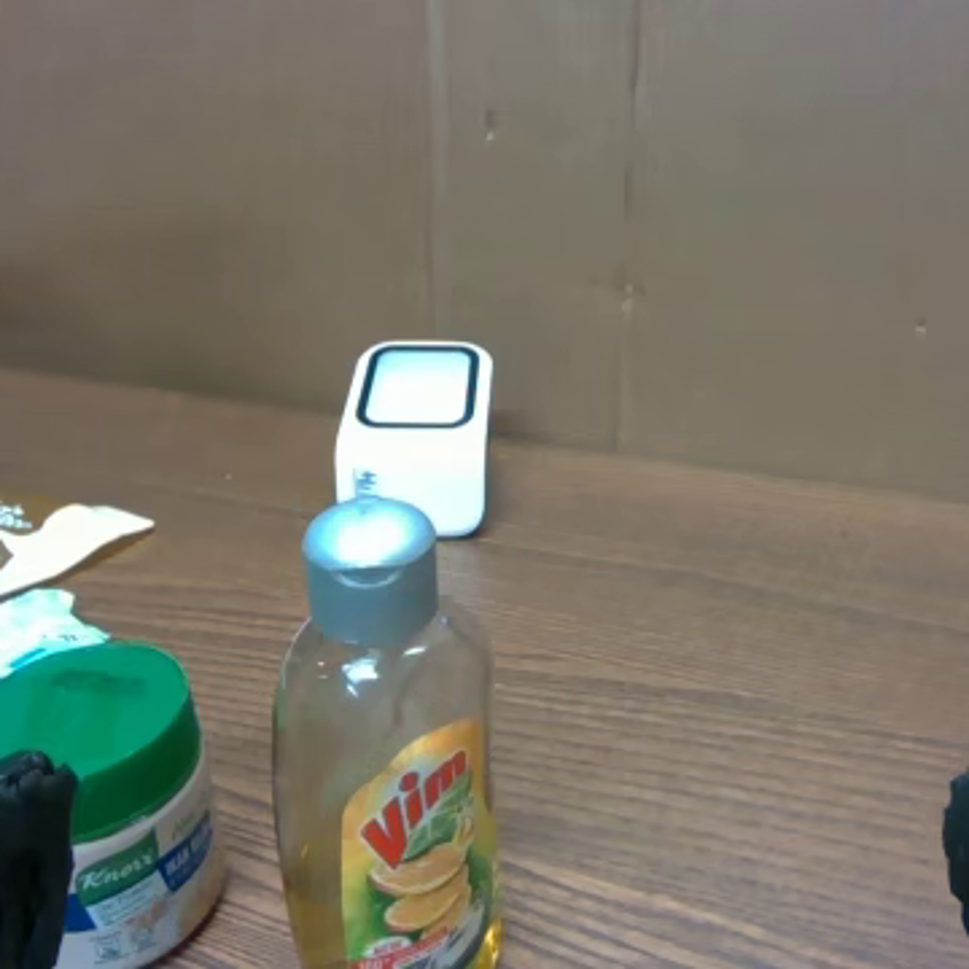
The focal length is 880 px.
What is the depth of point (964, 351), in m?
0.548
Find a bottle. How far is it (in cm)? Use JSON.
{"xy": [386, 822], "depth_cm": 21.3}
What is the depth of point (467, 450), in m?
0.518
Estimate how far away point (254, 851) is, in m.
0.317
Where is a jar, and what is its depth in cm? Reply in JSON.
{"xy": [92, 709], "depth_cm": 26.2}
